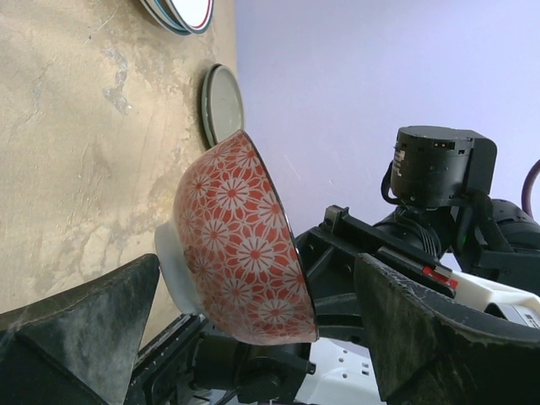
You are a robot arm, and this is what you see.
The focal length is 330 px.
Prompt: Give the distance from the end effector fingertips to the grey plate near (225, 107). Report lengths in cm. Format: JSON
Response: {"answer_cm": 41.8}

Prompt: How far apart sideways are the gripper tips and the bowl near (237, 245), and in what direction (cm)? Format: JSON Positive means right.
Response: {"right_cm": -0.6}

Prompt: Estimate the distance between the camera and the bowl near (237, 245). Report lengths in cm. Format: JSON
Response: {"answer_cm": 12.6}

